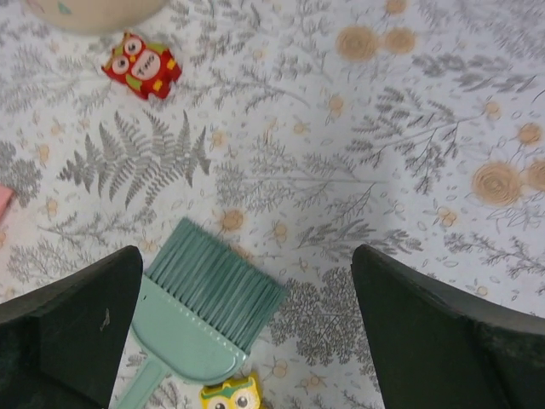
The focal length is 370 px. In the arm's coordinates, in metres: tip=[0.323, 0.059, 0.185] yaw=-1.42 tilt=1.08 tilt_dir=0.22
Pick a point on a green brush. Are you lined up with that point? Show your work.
Green brush: at (210, 300)
Going straight down, the gripper lands at: (275, 269)
Gap right in the picture: about -0.058 m
Gap up in the picture: about -0.027 m
Picture right, in the arm's axes = (cos(yaw), sin(yaw)) = (cos(-1.42), sin(-1.42)) = (0.150, -0.989)
Picture up, in the arm's axes = (-sin(yaw), cos(yaw)) = (0.989, 0.150)
Move = gap right * picture right + gap up * picture up = -0.058 * (0.150, -0.989) + (-0.027) * (0.989, 0.150) = (-0.035, 0.053) m
Goal = tip + move = (0.323, 0.059) + (-0.035, 0.053) = (0.288, 0.112) m
Distance to move = sqrt((-0.035)^2 + 0.053^2) = 0.064 m
Lined up (within 0.02 m)? 0.064 >= 0.02, so no
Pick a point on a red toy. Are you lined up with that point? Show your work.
Red toy: at (142, 67)
Going straight down, the gripper lands at: (275, 269)
Gap right in the picture: about -0.125 m
Gap up in the picture: about 0.195 m
Picture right, in the arm's axes = (cos(yaw), sin(yaw)) = (cos(-1.42), sin(-1.42)) = (0.150, -0.989)
Picture up, in the arm's axes = (-sin(yaw), cos(yaw)) = (0.989, 0.150)
Move = gap right * picture right + gap up * picture up = -0.125 * (0.150, -0.989) + 0.195 * (0.989, 0.150) = (0.174, 0.153) m
Goal = tip + move = (0.323, 0.059) + (0.174, 0.153) = (0.497, 0.212) m
Distance to move = sqrt(0.174^2 + 0.153^2) = 0.232 m
Lined up (within 0.02 m)? 0.232 >= 0.02, so no
